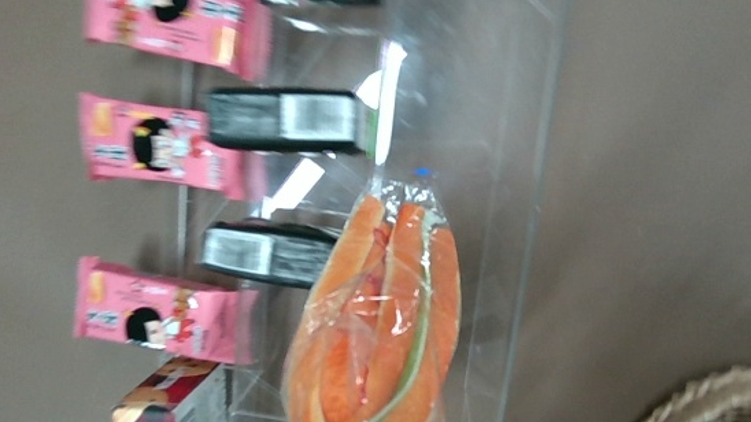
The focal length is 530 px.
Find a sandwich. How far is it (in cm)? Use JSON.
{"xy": [377, 344], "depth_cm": 13.9}
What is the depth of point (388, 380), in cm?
13.4
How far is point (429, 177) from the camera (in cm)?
38.8
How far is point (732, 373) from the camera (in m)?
0.375
